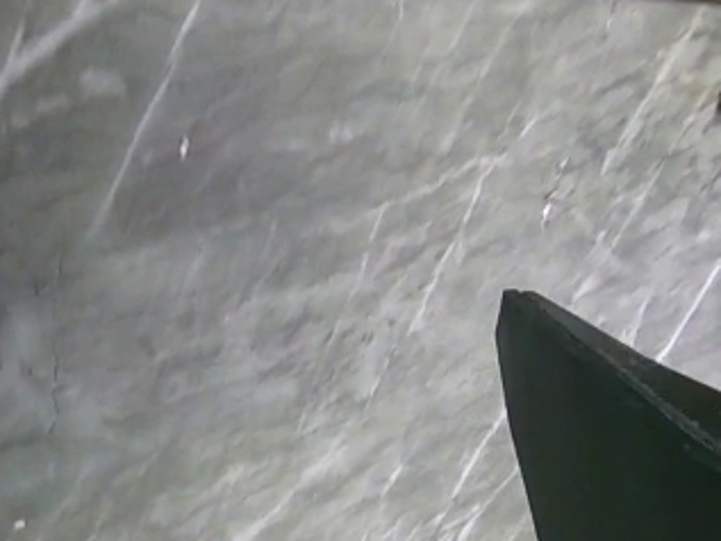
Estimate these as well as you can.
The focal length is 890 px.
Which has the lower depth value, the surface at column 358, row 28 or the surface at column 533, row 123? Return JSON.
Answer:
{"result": "surface at column 358, row 28"}
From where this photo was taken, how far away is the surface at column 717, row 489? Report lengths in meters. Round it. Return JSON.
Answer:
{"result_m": 0.08}
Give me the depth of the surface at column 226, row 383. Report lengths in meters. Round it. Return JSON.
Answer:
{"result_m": 0.21}
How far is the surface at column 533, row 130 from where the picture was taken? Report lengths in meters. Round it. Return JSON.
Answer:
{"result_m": 0.24}
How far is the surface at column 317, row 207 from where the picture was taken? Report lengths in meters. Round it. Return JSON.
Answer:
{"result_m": 0.20}
